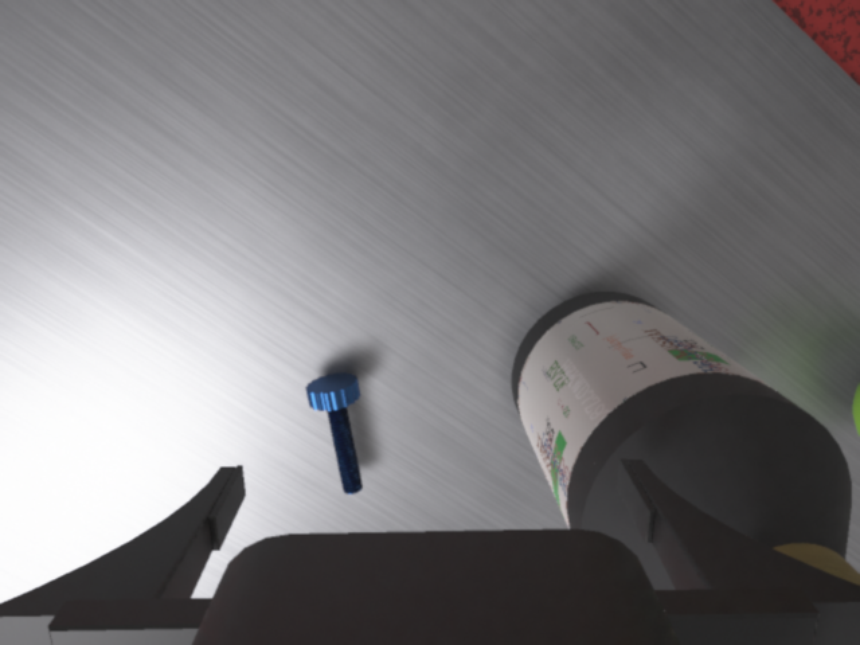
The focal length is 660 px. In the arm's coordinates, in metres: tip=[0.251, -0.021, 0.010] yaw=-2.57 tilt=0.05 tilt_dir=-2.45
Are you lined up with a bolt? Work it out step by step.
Bolt: pixel (336, 401)
Spot straight below the gripper: (414, 329)
Error right in the picture: about -0.028 m
Error up in the picture: about -0.020 m
Picture right, in the arm's axes = (cos(yaw), sin(yaw)) = (cos(-2.57), sin(-2.57)) = (-0.841, -0.541)
Picture up, in the arm's axes = (-sin(yaw), cos(yaw)) = (0.541, -0.841)
Move = error right * picture right + error up * picture up = -0.028 * (-0.841, -0.541) + (-0.020) * (0.541, -0.841) = (0.013, 0.032) m
Goal = tip + move = (0.251, -0.021) + (0.013, 0.032) = (0.264, 0.011) m
Distance to move = sqrt(0.013^2 + 0.032^2) = 0.035 m
Lined up (within 0.02 m)? 0.035 >= 0.02, so no
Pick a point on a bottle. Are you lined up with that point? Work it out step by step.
Bottle: pixel (683, 425)
Spot straight below the gripper: (414, 329)
Error right in the picture: about 0.059 m
Error up in the picture: about 0.006 m, ignoring height (the point only appears below the landing spot because of the viewpoint)
Picture right, in the arm's axes = (cos(yaw), sin(yaw)) = (cos(-2.57), sin(-2.57)) = (-0.841, -0.541)
Picture up, in the arm's axes = (-sin(yaw), cos(yaw)) = (0.541, -0.841)
Move = error right * picture right + error up * picture up = 0.059 * (-0.841, -0.541) + 0.006 * (0.541, -0.841) = (-0.046, -0.037) m
Goal = tip + move = (0.251, -0.021) + (-0.046, -0.037) = (0.205, -0.058) m
Distance to move = sqrt((-0.046)^2 + (-0.037)^2) = 0.059 m
Lined up (within 0.02 m)? 0.059 >= 0.02, so no
